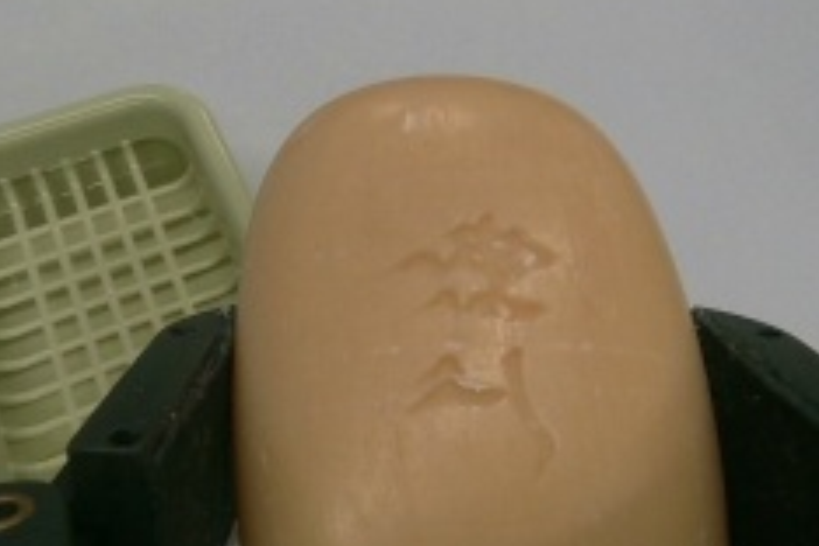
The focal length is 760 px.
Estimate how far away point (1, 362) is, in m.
0.187
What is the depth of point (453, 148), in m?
0.090
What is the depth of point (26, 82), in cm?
25.9
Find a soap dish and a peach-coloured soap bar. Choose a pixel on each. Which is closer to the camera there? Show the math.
Soap dish: at (78, 208), depth: about 21.5 cm
Peach-coloured soap bar: at (481, 467), depth: about 7.3 cm
Comparison: 7.3 < 21.5
Closer: peach-coloured soap bar
